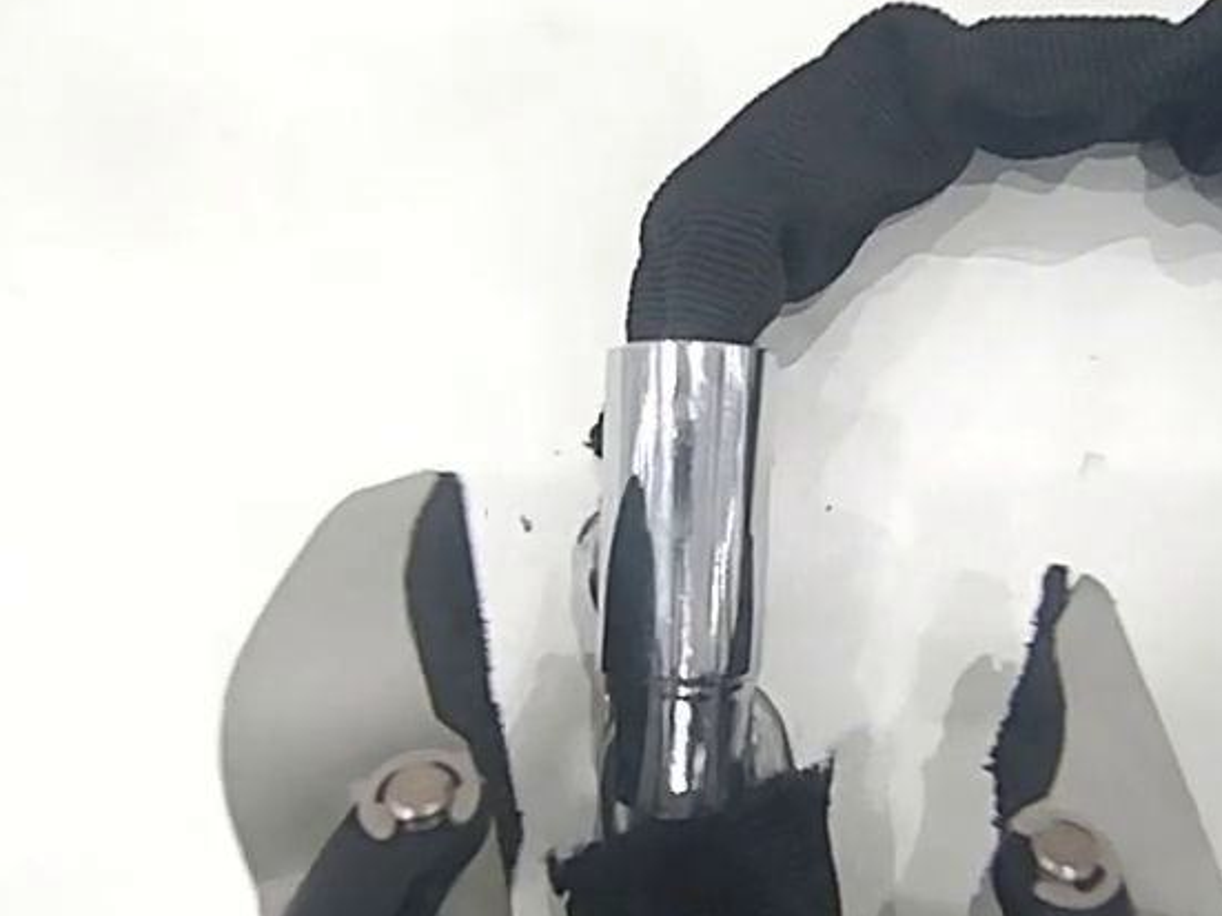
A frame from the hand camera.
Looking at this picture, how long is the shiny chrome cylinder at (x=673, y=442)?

5.0 centimetres.

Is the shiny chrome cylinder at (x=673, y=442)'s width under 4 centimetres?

Yes.

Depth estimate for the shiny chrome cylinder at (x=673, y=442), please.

About 11.3 centimetres.

